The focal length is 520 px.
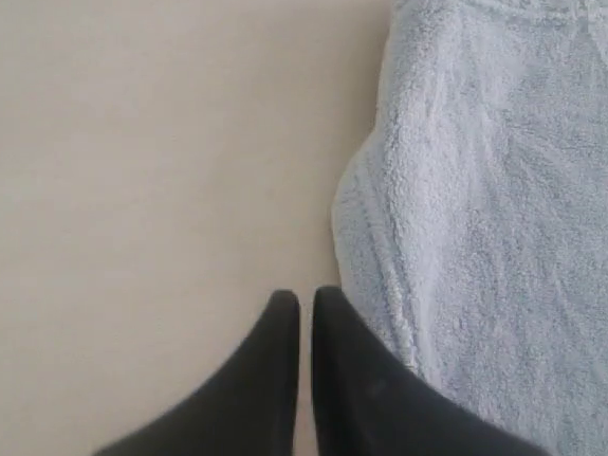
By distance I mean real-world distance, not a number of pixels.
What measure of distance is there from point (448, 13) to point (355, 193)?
10.0cm

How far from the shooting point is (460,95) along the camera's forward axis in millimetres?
235

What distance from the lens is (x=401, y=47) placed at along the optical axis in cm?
22.7

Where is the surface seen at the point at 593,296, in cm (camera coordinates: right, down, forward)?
(13.0, 3.1, 23.6)

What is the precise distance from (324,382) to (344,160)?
0.135 metres

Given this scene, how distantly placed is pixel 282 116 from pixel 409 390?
158 mm

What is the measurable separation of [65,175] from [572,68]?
0.241m

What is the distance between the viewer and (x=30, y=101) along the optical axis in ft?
0.612

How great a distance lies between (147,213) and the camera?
189 mm

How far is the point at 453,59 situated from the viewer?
0.235m

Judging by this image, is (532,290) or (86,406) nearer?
(86,406)

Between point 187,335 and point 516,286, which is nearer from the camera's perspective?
point 187,335

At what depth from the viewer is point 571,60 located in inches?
10.34

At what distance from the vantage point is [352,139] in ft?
0.730

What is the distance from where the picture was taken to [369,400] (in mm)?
71

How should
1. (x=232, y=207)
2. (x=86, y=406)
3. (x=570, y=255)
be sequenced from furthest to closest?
1. (x=570, y=255)
2. (x=232, y=207)
3. (x=86, y=406)

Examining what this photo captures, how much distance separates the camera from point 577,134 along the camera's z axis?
10.06 inches

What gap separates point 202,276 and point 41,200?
60 mm

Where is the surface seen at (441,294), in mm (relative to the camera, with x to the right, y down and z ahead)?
(56, 27, 213)

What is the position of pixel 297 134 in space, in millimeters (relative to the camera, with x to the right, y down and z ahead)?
(-3, -39, 215)

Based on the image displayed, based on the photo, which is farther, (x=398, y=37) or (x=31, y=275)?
(x=398, y=37)

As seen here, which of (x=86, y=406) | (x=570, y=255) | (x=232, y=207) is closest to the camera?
(x=86, y=406)

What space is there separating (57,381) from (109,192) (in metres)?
0.065
